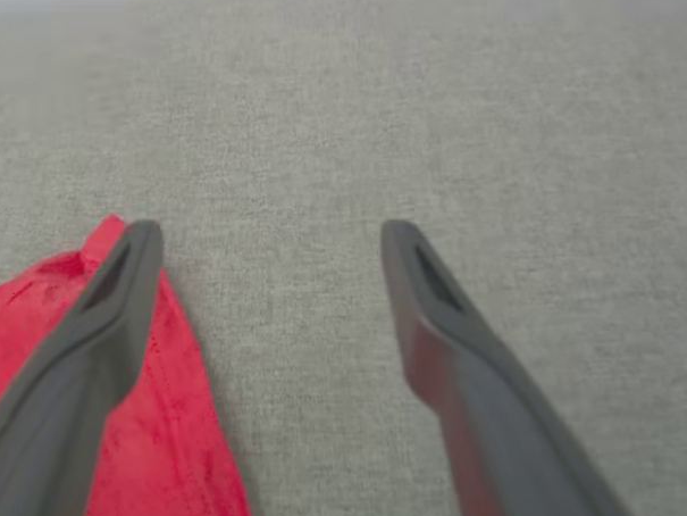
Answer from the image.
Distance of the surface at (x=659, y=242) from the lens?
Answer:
20.7cm.
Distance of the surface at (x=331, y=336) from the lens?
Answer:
18.9cm.
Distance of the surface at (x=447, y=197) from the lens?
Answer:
21.8cm.
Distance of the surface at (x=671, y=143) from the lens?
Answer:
23.2cm.
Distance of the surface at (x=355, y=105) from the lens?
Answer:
24.8cm.
